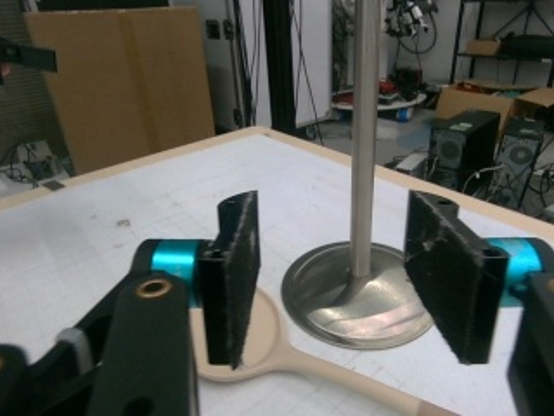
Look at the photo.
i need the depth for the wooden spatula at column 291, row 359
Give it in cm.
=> The wooden spatula at column 291, row 359 sits 28.8 centimeters from the camera.
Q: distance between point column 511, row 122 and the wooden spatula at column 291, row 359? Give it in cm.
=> Measured in 3D, the distance from point column 511, row 122 to the wooden spatula at column 291, row 359 is 181.9 centimeters.
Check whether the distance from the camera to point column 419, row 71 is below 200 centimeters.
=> no
